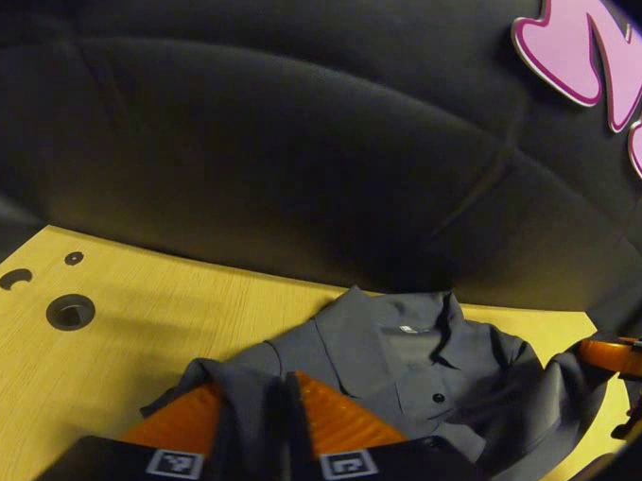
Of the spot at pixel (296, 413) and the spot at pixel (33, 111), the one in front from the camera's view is the spot at pixel (296, 413).
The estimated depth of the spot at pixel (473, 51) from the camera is 14.1 cm.
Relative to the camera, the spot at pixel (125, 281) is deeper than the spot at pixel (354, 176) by 4.4 cm.
